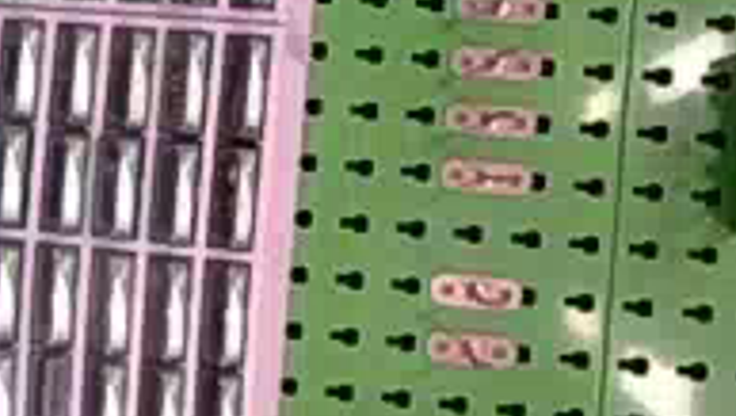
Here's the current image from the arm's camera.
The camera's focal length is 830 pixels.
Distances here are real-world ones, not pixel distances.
The point at [196, 326] and the point at [497, 291] are 27.3 centimetres apart.
Taking depth into account, the point at [718, 223] and the point at [551, 17] are 22.9 centimetres apart.
The estimated depth of the point at [718, 223] from the camera is 71.5 centimetres.
A straight line from the point at [17, 288] to the point at [394, 379] would be 32.5 centimetres long.
Weighing the point at [497, 291] against the point at [17, 288] for camera distance, the nearer is the point at [17, 288].
The distance from the camera to the point at [196, 326] is 58.3 centimetres.
Looking through the camera, the point at [394, 379] is about 73.0 centimetres away.
